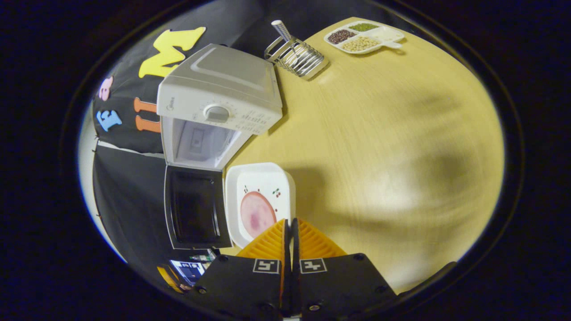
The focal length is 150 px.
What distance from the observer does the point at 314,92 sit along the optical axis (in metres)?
0.220

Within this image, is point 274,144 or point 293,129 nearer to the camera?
point 293,129

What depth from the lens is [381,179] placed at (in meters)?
0.132

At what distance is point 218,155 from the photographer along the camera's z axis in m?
0.487

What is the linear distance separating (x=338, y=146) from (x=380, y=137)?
0.193ft

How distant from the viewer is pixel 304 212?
0.212 m

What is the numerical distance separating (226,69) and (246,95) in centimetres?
9.5

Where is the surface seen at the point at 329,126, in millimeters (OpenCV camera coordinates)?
(61, -60, 194)

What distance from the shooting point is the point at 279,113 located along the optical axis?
0.831 ft

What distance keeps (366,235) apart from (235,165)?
1.403 ft

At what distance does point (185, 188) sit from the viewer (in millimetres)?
441

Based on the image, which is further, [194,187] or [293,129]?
[194,187]

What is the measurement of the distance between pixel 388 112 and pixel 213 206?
1.932ft

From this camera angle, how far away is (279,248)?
8.9cm

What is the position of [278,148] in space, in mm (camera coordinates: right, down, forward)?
(-18, -34, 288)

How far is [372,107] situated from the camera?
5.60 inches

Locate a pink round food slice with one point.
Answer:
[259, 205]
